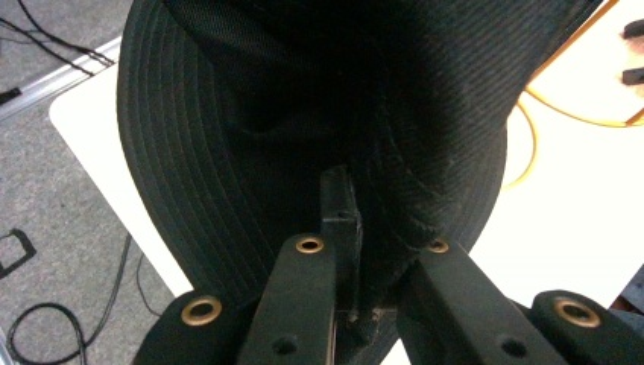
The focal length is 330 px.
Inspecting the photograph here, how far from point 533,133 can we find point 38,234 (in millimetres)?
1262

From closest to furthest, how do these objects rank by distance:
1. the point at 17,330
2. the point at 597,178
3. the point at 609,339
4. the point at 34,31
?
the point at 609,339, the point at 597,178, the point at 17,330, the point at 34,31

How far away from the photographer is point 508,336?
0.168 feet

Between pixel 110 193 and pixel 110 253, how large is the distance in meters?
0.734

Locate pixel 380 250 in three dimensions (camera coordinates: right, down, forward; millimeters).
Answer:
(14, 16, 77)

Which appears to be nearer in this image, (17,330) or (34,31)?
(17,330)

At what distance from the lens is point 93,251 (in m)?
0.966

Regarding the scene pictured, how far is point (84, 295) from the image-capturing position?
3.051 feet

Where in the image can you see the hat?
(304, 130)

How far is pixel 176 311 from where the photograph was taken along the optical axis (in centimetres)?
5.8

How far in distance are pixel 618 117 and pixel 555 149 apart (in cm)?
10.7

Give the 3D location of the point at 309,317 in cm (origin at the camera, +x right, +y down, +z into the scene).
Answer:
(-0.2, 2.3, 5.6)

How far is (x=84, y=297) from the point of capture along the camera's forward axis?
3.045ft

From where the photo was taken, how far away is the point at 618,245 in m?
0.375

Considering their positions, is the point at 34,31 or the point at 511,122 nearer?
the point at 511,122

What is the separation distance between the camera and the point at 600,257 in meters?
0.370

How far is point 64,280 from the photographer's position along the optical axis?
36.98 inches
